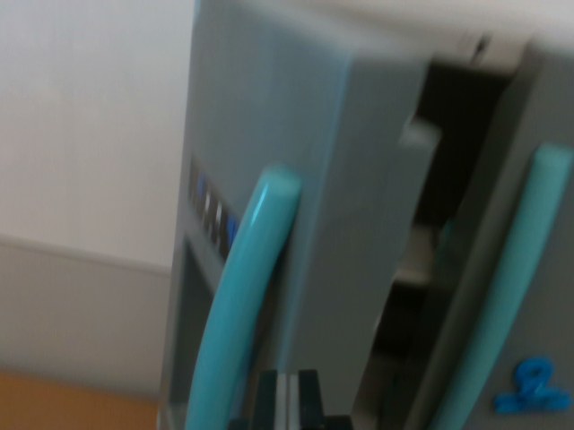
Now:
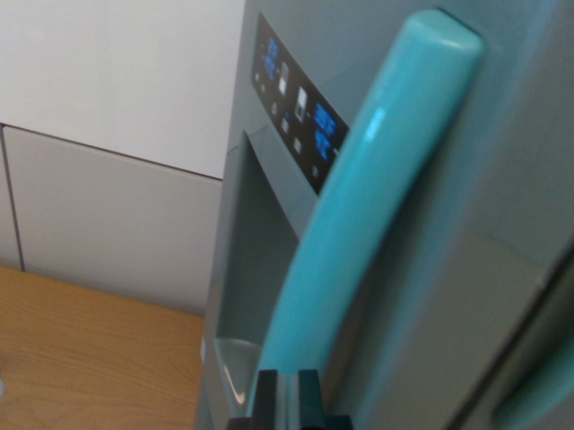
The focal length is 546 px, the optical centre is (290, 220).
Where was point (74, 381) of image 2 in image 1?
out of view
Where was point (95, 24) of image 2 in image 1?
[66, 152]
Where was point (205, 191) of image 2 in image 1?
[161, 286]
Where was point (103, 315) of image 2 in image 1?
[67, 409]
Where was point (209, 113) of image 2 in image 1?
[163, 219]
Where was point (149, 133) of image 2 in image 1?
[111, 239]
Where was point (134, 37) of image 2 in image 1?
[99, 161]
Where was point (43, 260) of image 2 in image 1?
[11, 360]
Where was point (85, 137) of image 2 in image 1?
[54, 245]
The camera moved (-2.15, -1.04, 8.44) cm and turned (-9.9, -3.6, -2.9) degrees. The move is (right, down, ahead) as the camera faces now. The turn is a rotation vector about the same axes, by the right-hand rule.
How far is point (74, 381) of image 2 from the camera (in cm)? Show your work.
In image 1: out of view, so can't triangulate
Depth ≈ 52.3 cm
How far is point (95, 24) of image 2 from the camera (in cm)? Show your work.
In image 1: (66, 152)
Lens distortion: small
Corrected for the turn = (66, 152) rotated by (9.9, 3.6, 2.9) degrees = (104, 45)
Disparity in y = 45 - 24 = 21 px
Pixels from centre = 45 - 220 = -175 px
Depth = (focal length × move down - pixels from centre × move ahead) / disparity = (546 × (-1.04) - (-175) × 8.44) / 21 = (-567.84 - (-1477)) / 21 = 909.16 / 21 = 43.3 cm
